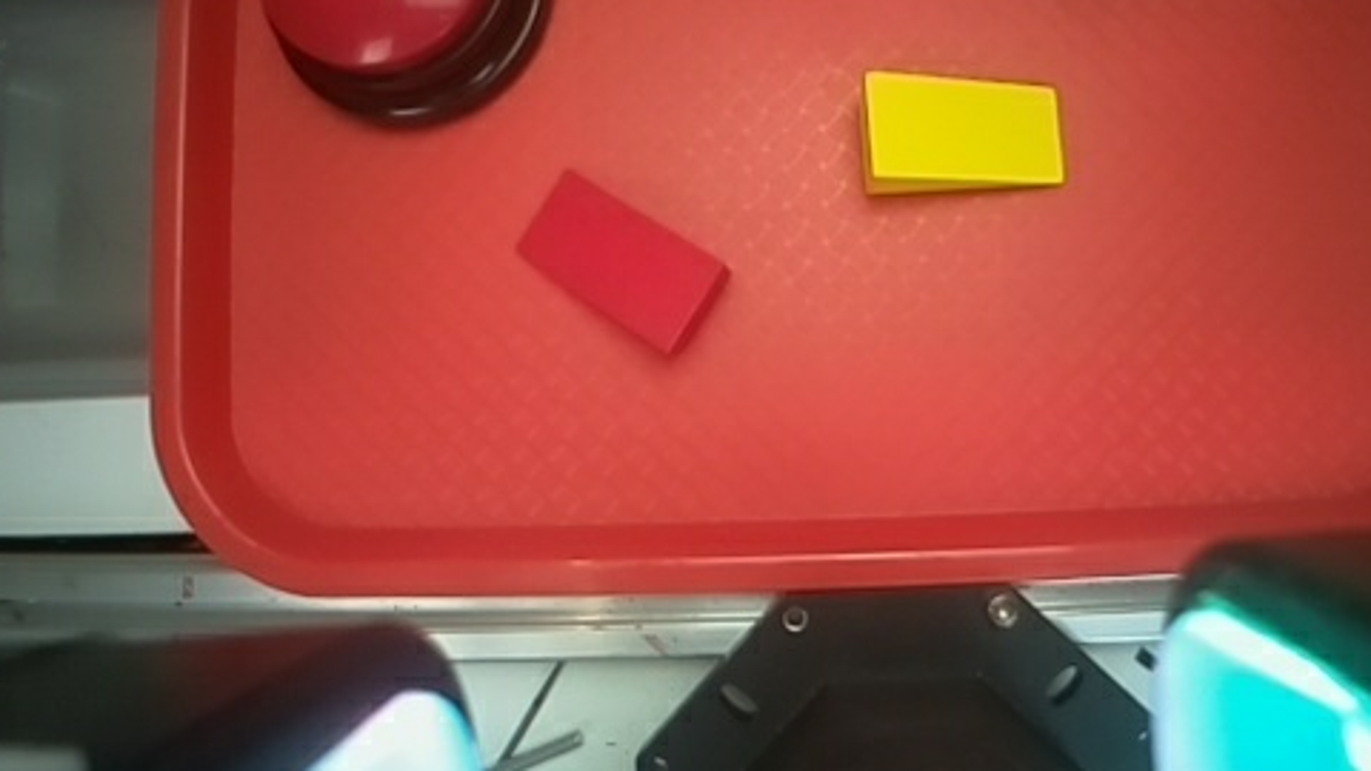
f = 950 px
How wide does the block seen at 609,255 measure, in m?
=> 0.032 m, roughly.
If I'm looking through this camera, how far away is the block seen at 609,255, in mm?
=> Around 283 mm.
